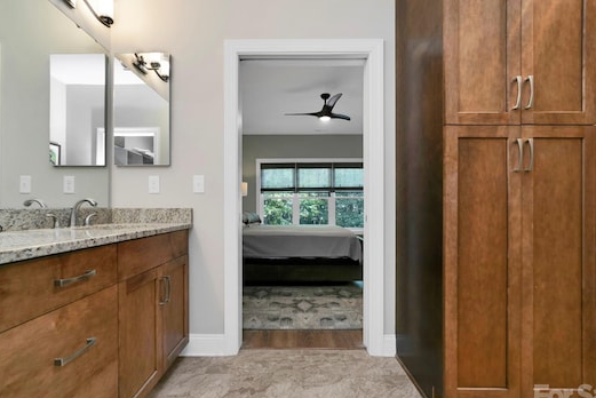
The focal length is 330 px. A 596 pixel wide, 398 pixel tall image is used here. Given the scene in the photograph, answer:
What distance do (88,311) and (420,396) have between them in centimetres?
161

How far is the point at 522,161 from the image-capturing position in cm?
146

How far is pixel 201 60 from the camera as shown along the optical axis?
7.10 feet

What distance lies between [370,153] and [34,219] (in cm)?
190

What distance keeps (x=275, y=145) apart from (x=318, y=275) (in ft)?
13.4

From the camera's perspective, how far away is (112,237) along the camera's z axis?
1.20 metres

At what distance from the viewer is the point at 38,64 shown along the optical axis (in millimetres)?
1566

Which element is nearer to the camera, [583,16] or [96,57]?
[583,16]

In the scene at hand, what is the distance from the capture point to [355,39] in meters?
2.17

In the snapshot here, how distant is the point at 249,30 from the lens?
2.17 meters

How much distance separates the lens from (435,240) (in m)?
1.54

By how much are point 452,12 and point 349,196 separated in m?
5.94

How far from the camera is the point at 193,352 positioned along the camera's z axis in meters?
2.09

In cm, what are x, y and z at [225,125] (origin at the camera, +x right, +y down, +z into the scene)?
(-48, -48, 214)

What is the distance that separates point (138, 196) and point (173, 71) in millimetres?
860

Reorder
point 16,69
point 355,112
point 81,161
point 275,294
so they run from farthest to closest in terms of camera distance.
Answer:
point 355,112
point 275,294
point 81,161
point 16,69

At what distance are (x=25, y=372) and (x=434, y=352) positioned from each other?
155 cm

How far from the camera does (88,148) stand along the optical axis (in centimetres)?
196

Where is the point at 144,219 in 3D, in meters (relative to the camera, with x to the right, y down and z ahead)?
(-1.03, 0.14, 2.13)

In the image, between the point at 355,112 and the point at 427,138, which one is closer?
the point at 427,138

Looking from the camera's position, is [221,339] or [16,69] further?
[221,339]

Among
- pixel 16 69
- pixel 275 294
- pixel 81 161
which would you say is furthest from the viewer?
pixel 275 294

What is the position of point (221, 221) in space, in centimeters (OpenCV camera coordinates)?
(-52, 15, 215)
